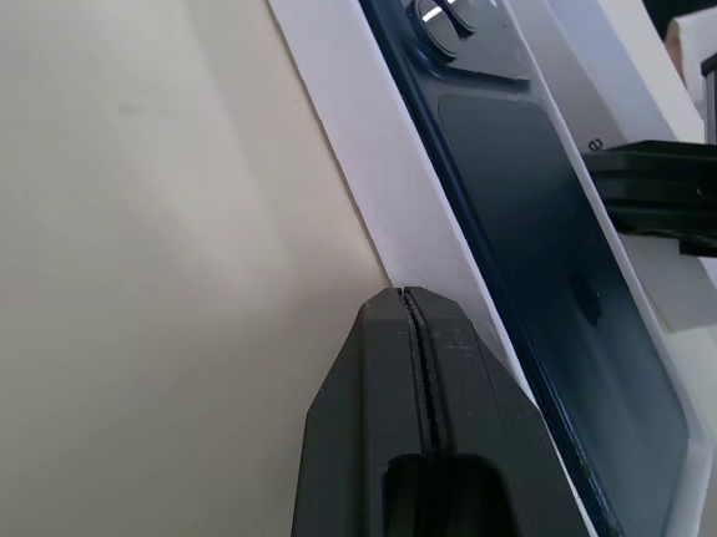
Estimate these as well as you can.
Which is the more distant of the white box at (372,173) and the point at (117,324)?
the white box at (372,173)
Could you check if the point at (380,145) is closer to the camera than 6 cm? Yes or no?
no
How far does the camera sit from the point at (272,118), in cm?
approximately 10.7 cm
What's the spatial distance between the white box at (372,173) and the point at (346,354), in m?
approximately 0.045 m
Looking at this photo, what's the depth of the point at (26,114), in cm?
approximately 7.6 cm
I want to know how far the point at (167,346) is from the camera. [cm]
approximately 7.8 cm
